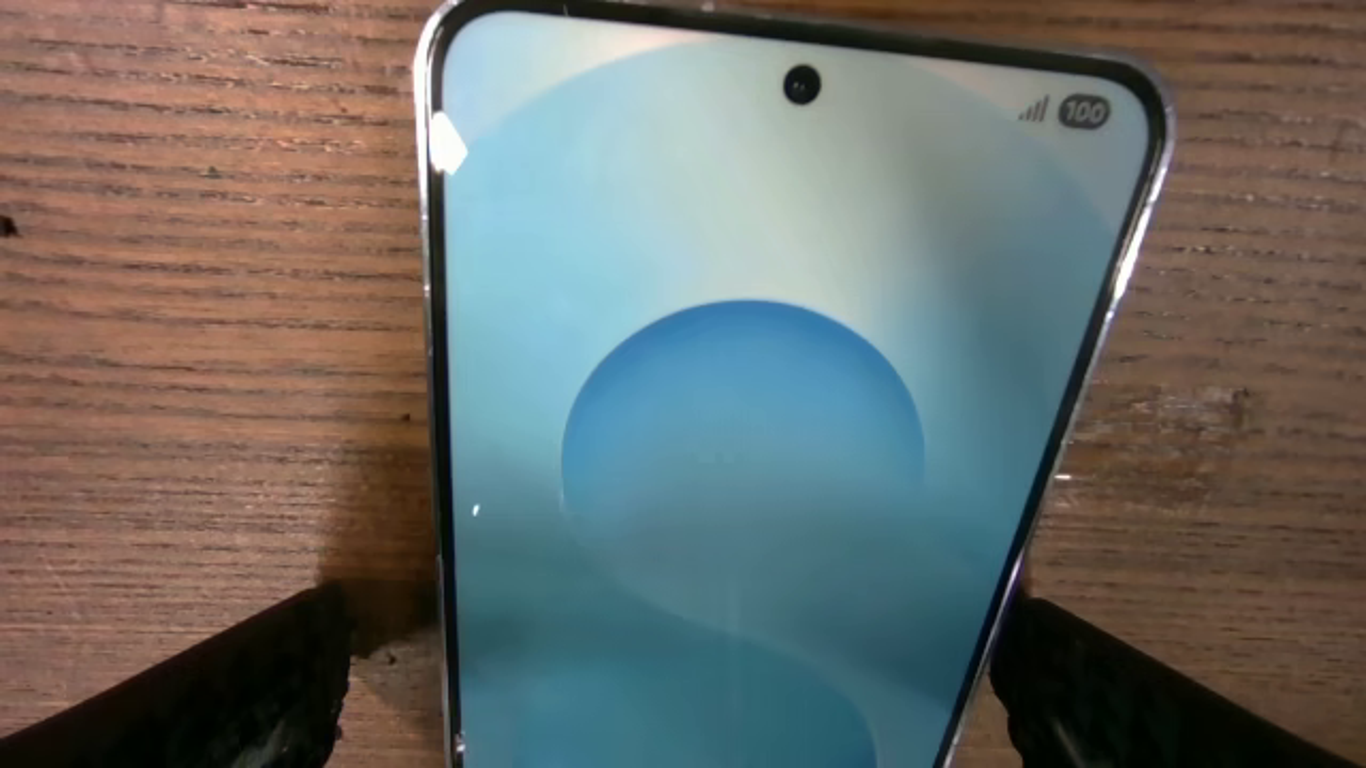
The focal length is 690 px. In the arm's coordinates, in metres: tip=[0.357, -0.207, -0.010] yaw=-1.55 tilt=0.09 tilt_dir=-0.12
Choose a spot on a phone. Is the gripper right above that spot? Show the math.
Phone: at (784, 222)
Where the gripper would land: (677, 630)
Gap right in the picture: about 0.010 m
Gap up in the picture: about 0.056 m
Picture right, in the arm's axes = (cos(yaw), sin(yaw)) = (cos(-1.55), sin(-1.55)) = (0.021, -1.000)
Picture up, in the arm's axes = (-sin(yaw), cos(yaw)) = (1.000, 0.021)
Move = gap right * picture right + gap up * picture up = 0.010 * (0.021, -1.000) + 0.056 * (1.000, 0.021) = (0.056, -0.009) m
New position = tip + move = (0.357, -0.207) + (0.056, -0.009) = (0.413, -0.216) m
Distance to move = sqrt(0.056^2 + (-0.009)^2) = 0.057 m
Lined up (within 0.02 m)? 0.057 >= 0.02, so no
